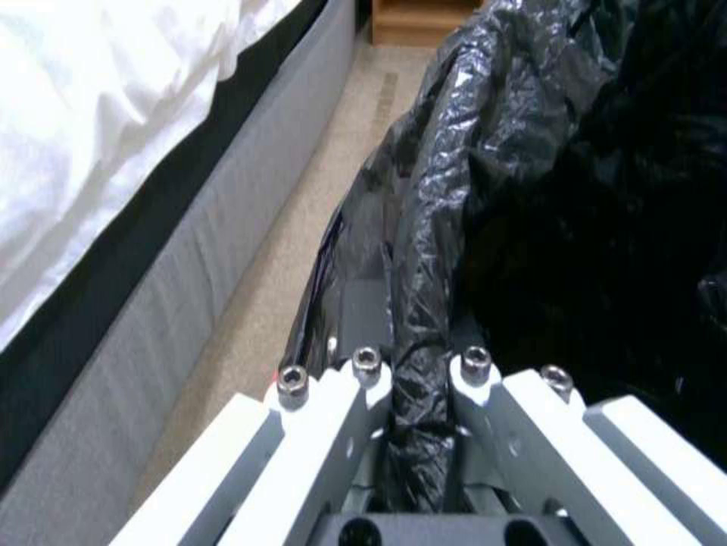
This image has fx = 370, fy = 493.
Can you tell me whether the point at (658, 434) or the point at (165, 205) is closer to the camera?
point at (658, 434)
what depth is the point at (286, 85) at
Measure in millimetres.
754
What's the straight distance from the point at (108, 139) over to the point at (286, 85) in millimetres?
483
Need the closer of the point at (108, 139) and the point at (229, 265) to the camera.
point at (108, 139)
